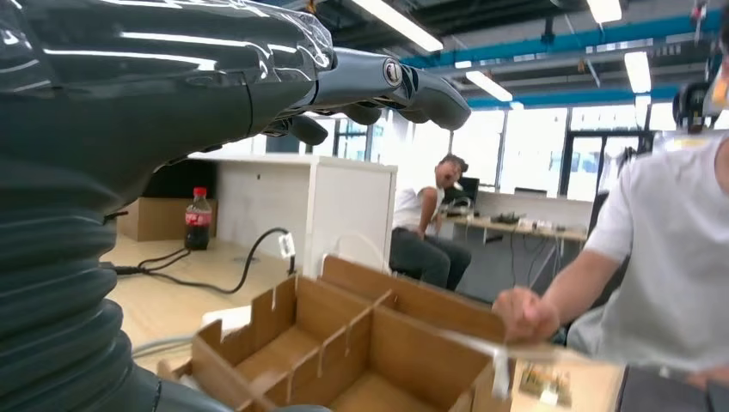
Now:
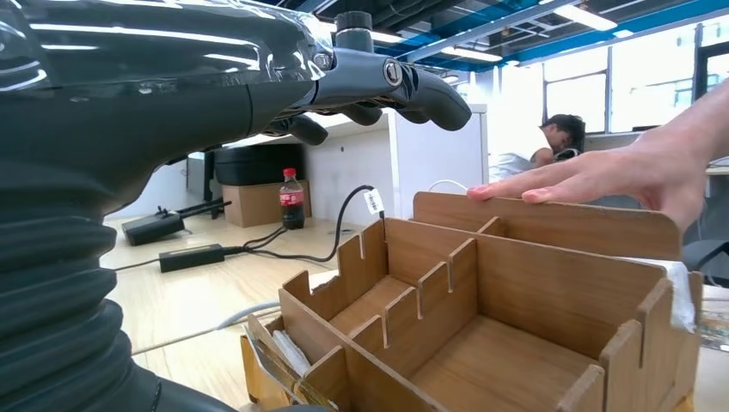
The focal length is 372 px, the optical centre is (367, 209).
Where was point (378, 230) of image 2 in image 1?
[290, 286]
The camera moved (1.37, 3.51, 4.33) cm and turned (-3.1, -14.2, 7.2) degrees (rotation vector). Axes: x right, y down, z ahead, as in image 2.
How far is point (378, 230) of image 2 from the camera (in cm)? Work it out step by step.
In image 1: (290, 286)
Lens distortion: small
Without the rotation = (290, 286) rotated by (3.1, 14.2, -7.2) degrees = (392, 267)
Parallax in y = 267 − 230 = 37 px
Pixels from centre = 267 − 209 = 58 px
Depth = (focal length × move down − pixels from centre × move ahead) / parallax = (372 × 3.51 − 58 × 4.33) / 37 = (1305.72 − 251.14) / 37 = 1054.58 / 37 = 28.5 cm
